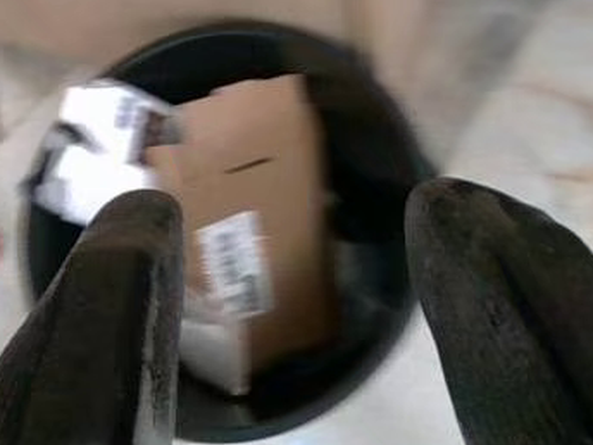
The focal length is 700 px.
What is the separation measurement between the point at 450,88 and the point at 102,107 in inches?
18.14

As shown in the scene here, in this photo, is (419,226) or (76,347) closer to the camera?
(76,347)

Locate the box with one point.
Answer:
[250,200]

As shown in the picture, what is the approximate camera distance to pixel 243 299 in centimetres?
61.1

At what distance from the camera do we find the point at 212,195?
568mm

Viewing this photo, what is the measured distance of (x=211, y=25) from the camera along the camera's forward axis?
1.790 ft

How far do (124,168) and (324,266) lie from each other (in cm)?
20.9

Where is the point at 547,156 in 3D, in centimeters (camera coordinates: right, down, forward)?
(27.1, -7.4, 79.6)

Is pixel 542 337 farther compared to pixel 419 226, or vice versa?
pixel 419 226

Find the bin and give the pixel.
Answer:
(362, 209)

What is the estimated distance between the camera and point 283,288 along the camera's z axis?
62.6 cm

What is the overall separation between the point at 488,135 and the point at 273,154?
0.34 m

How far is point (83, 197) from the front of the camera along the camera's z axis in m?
0.53

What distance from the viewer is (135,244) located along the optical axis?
0.244ft

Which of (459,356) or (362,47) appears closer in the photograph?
(459,356)

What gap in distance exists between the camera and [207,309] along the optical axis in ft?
1.92

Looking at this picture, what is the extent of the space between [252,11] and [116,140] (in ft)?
0.49

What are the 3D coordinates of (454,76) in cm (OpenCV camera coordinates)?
(18.3, -17.2, 83.8)

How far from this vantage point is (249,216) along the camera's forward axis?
1.916 feet
